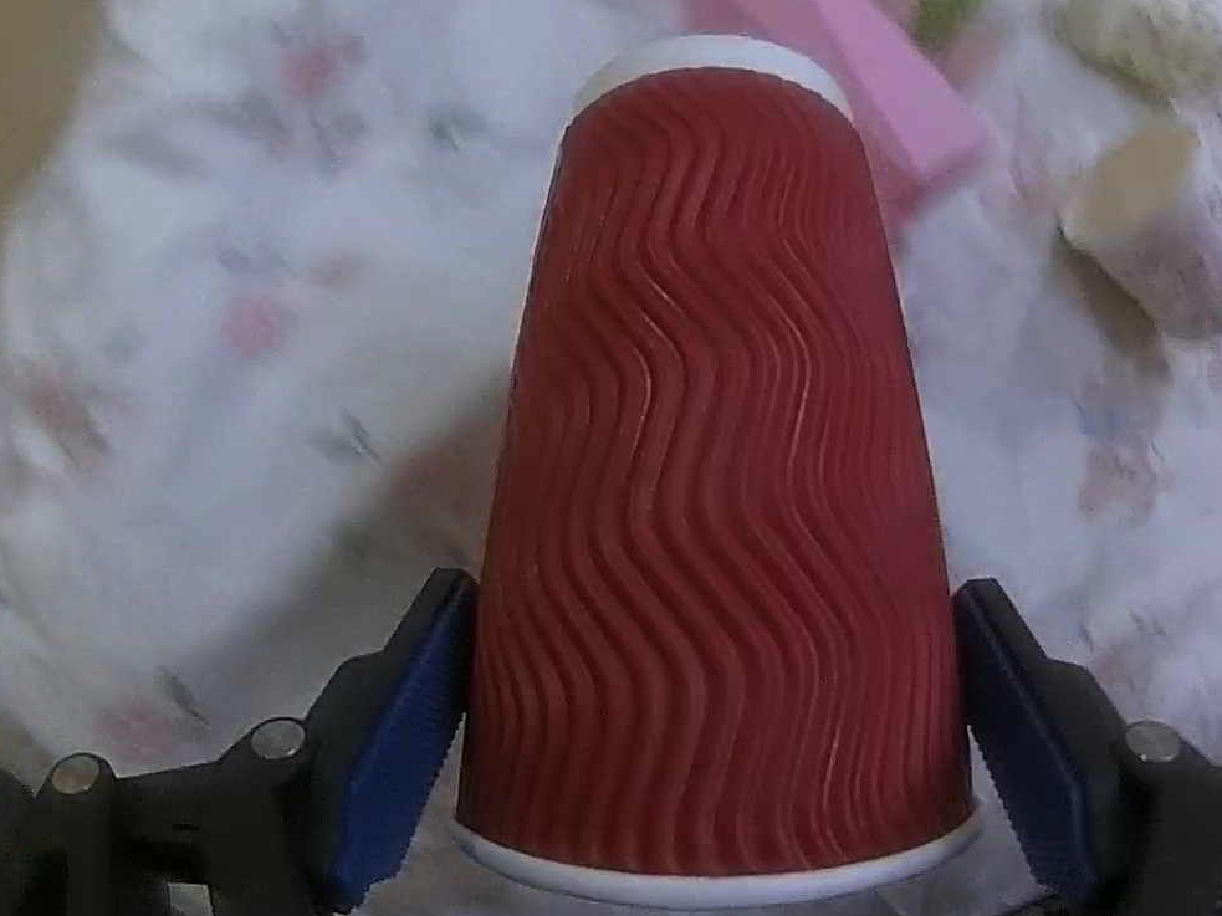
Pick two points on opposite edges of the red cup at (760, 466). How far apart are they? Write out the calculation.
True size ~ 6.0 cm
Opposite edges: (494, 495), (927, 448)
Apparent size = sqrt((927 - 494)**2 + (495 - 448)**2) = 436 px
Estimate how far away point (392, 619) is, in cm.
17.8
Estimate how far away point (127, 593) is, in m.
0.140
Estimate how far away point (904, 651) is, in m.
0.085
